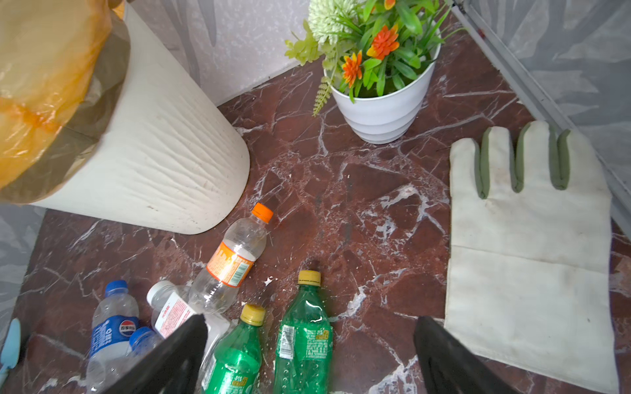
Input: Suppose the robot picks up the orange-label bottle at (228, 267), then the Pepsi bottle at (115, 320). Which way does its hand move between the picks, right or left?
Options: right | left
Output: left
Input: Sweeping the Pepsi bottle at (115, 320) farther from the orange-label bottle at (228, 267): fingers go on which side of the Pepsi bottle at (115, 320), left or right, in the camera view?
Options: left | right
Output: right
